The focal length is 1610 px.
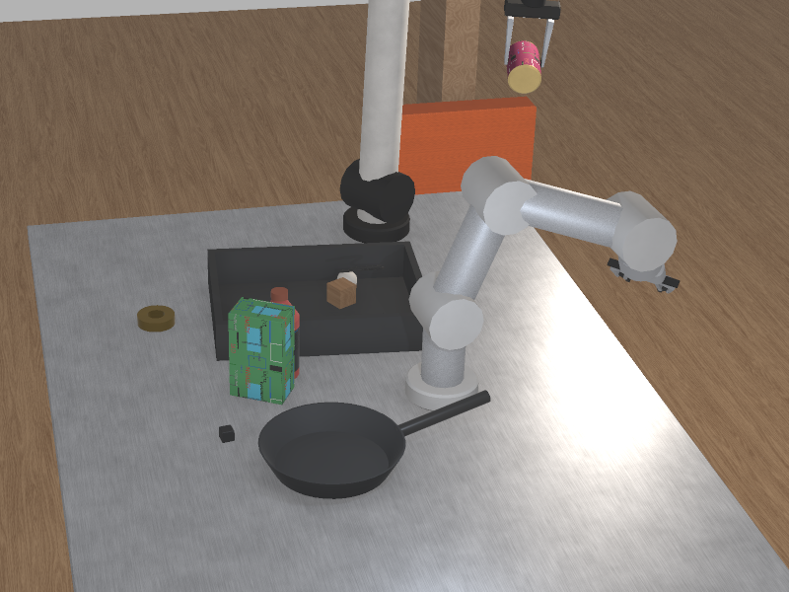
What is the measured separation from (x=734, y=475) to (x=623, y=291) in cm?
100.4

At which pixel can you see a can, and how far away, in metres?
[524, 67], 3.515 metres

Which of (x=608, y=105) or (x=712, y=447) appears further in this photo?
(x=608, y=105)

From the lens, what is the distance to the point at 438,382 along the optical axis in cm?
278.7

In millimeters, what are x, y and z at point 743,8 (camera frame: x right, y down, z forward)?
(1637, -1350, 7565)

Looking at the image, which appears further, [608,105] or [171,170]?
[608,105]

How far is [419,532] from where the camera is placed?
2.48 meters

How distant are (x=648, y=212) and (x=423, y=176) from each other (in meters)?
2.66

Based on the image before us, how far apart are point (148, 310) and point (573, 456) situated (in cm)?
87.1

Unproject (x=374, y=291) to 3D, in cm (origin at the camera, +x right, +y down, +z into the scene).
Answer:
(-4.0, -0.9, 316.0)

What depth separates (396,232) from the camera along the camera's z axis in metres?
3.35

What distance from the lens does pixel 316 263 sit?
3.17m

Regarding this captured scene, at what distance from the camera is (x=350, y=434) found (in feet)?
8.89

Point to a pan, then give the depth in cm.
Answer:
(343,445), 268.0 cm

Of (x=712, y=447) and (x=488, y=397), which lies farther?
(x=712, y=447)

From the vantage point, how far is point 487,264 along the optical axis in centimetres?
270.4

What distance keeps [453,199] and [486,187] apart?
91.8cm

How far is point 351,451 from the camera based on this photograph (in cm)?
266.6

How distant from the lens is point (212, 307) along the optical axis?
117.97 inches
